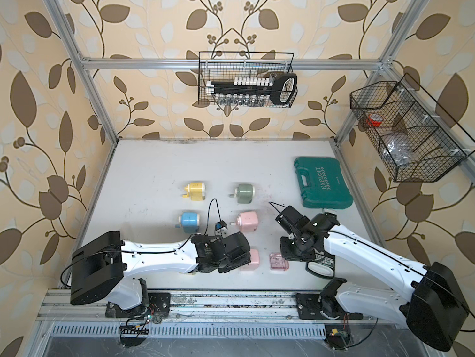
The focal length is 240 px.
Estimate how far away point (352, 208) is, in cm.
96.9
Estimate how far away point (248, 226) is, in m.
0.863
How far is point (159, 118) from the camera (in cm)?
116.9
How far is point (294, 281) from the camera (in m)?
0.807
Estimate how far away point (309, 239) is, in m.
0.576
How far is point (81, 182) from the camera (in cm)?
98.8
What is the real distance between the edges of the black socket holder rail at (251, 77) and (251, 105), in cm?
10.8
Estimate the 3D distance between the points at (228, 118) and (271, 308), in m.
0.806
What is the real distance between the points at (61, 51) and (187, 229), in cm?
81.4
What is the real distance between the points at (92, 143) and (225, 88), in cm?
66.7
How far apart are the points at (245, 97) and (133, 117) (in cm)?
58.5
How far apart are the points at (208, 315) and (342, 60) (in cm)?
104.4
